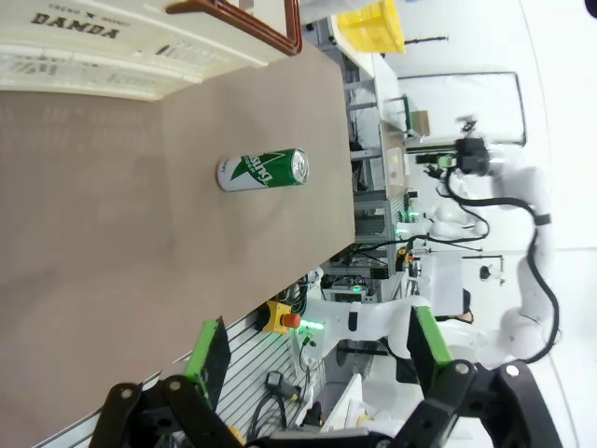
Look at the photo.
In the photo, compared with the can seen at (281,168), is the basket seen at (371,28) down or up?
=> Up.
With the gripper camera view in mind, would the can seen at (281,168) be narrower than 10cm?
=> Yes.
If a person carried the can seen at (281,168) to the basket seen at (371,28), would they be moving it farther from the camera or closer to the camera?
=> Farther.
To place the basket seen at (371,28) at the can seen at (281,168), which direction across the image would it travel, left or right?
=> Left.
